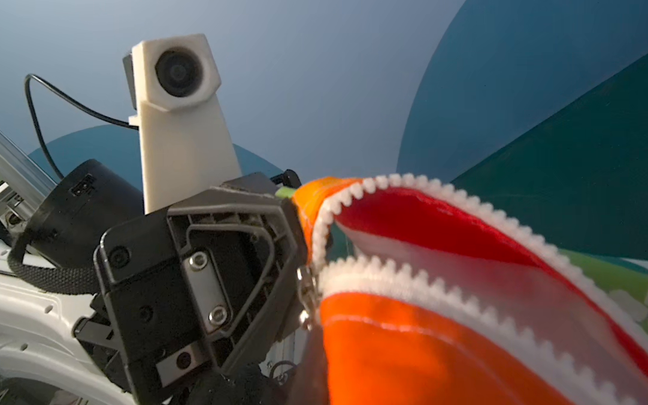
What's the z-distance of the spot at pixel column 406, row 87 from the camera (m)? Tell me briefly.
Around 0.591 m.
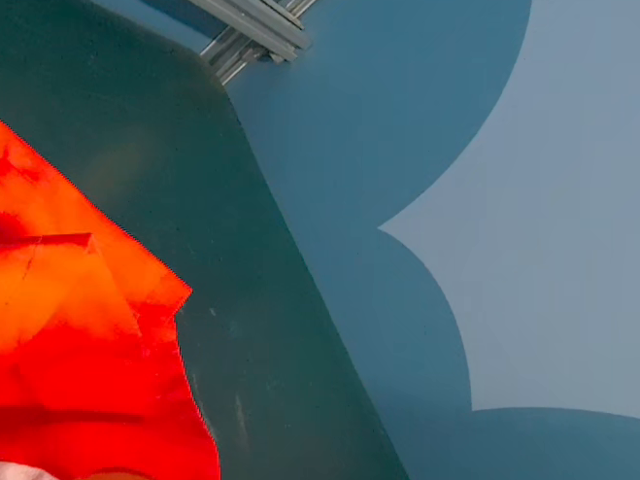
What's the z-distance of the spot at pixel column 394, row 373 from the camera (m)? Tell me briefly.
Around 0.721 m.
